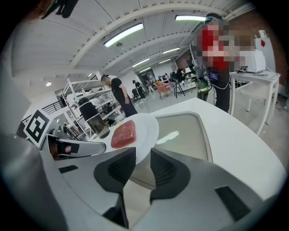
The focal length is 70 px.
Comparing how far the beige rounded rectangular tray seen at (180, 128) and the round white plate seen at (146, 126) are from the camera, the nearer is the round white plate.
Measured in 3D, the distance from the round white plate seen at (146, 126) to the beige rounded rectangular tray seen at (180, 128) is 124 millimeters.
The 3D distance between the spot at pixel (156, 65) and the spot at pixel (116, 57) comes to 3232 millimeters.
Measured from the camera, the farther of the spot at pixel (142, 141) and the spot at pixel (116, 57) is the spot at pixel (116, 57).
From the viewpoint of this photo, the spot at pixel (107, 87) is 2962 millimeters away.
